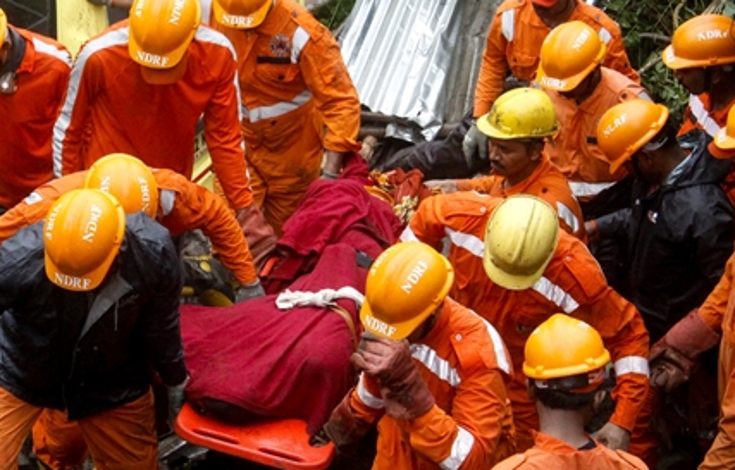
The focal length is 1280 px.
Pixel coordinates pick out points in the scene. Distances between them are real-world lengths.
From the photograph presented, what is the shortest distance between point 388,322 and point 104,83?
2.15m

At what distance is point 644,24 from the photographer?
8093 mm

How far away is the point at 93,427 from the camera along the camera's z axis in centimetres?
487

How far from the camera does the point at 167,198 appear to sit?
206 inches

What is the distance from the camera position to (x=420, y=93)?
7.89 metres

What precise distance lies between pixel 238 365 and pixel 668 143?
200 cm

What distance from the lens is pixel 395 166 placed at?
7.19 meters

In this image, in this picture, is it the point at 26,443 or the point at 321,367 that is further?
the point at 26,443

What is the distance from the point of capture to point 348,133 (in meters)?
6.51

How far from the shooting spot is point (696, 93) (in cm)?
598

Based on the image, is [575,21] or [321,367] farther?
[575,21]

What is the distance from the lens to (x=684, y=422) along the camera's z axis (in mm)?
5665

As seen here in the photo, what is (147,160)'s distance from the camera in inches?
235

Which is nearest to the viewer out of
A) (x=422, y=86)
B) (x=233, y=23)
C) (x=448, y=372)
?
(x=448, y=372)

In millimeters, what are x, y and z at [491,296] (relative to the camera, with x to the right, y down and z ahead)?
(487, 244, 5044)

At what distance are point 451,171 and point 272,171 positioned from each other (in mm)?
1019

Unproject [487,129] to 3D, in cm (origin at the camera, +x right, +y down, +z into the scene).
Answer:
(50, -43, 531)

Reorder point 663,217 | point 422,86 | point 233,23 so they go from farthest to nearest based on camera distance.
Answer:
1. point 422,86
2. point 233,23
3. point 663,217

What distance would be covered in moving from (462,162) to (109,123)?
6.79ft

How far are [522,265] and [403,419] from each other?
33.8 inches

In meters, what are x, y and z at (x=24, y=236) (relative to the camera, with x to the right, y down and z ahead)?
(-1.22, 0.01, 4.54)

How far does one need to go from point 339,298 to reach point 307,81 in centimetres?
168

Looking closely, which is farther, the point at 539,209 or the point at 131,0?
the point at 131,0
